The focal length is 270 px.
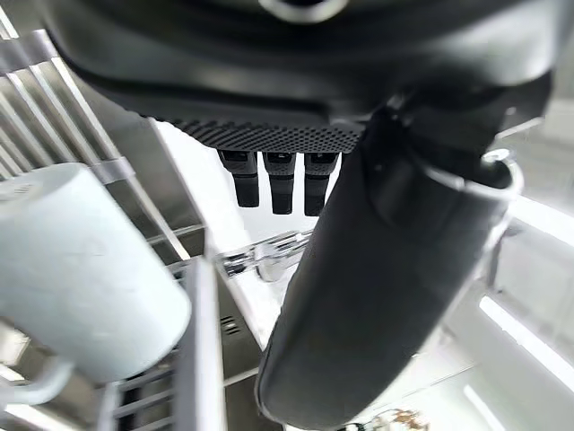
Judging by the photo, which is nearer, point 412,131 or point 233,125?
point 412,131

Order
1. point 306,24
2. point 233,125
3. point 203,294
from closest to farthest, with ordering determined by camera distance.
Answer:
point 306,24 < point 233,125 < point 203,294

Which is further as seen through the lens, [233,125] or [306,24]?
[233,125]

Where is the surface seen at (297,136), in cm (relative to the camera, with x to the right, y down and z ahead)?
(-0.1, -2.7, 7.8)

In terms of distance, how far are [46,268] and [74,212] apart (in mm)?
29

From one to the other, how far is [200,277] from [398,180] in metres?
0.268

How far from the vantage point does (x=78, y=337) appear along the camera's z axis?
0.137 metres

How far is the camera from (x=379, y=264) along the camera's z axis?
2.01 inches

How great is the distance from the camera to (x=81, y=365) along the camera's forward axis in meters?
0.144

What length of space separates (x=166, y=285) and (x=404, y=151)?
7.30 inches

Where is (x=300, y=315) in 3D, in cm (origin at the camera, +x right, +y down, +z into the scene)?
(0.0, 1.9, 6.0)

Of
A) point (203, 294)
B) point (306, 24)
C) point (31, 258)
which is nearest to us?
point (306, 24)

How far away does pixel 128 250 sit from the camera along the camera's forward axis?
15.7 centimetres

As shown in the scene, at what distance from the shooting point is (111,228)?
0.492 feet

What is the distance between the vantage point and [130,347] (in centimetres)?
15.3

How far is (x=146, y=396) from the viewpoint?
0.589 ft

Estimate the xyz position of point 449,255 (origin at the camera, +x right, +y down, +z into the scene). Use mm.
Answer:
(27, 5, 49)

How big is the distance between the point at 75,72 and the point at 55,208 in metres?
0.114

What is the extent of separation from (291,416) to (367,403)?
24 millimetres

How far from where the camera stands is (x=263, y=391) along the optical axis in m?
0.081

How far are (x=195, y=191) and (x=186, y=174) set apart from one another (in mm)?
29

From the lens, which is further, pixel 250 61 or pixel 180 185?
pixel 180 185

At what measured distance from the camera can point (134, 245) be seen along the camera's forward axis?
0.163m
